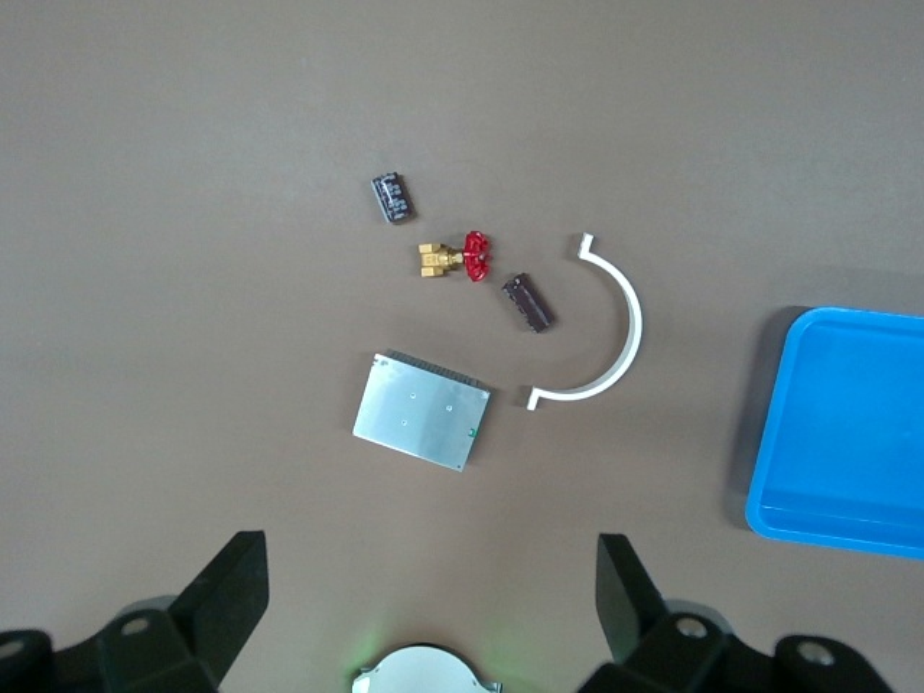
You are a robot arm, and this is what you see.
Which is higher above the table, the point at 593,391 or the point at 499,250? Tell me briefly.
It's the point at 593,391.
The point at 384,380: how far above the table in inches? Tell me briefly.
Its height is 1.5 inches.
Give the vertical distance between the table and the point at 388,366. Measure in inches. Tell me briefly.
Its height is 1.5 inches.
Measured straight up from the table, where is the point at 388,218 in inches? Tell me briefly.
Its height is 0.8 inches.
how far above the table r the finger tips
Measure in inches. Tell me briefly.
I'd estimate 18.5 inches.
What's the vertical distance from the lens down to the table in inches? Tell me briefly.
The camera is at 24.3 inches.
